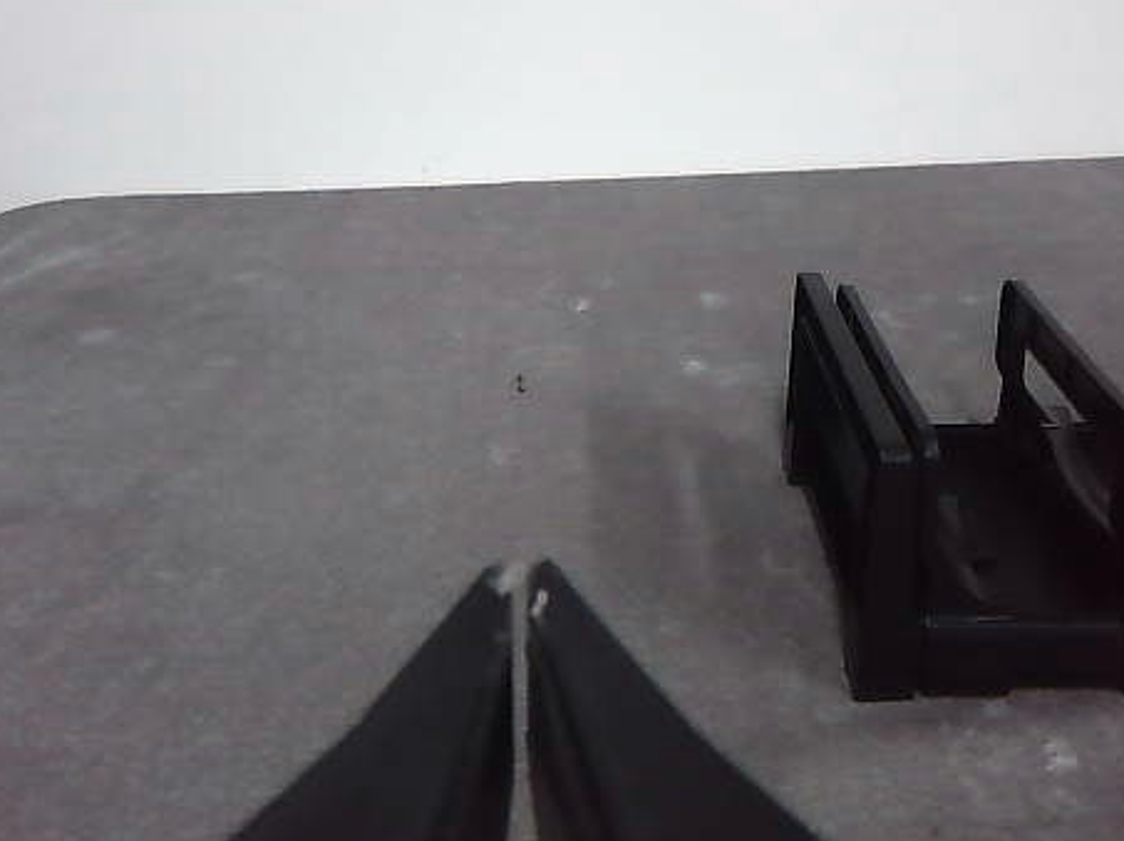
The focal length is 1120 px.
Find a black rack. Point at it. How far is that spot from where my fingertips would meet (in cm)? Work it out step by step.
Where the fingertips would meet: at (528, 601), depth ≈ 12.3 cm
Black rack: at (1048, 514), depth ≈ 35.7 cm
Ahead = object depth - fingertip depth = 35.7 - 12.3 = 23.4 cm
Right of the fingertips ≈ 16.6 cm
Down from the fingertips ≈ 2.8 cm
Distance = √(ahead² + right² + down²) = √(23.4² + 16.6² + 2.8²) = 28.8 cm
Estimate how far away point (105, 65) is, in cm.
71.4
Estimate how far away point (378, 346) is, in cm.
52.1
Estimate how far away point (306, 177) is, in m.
0.74
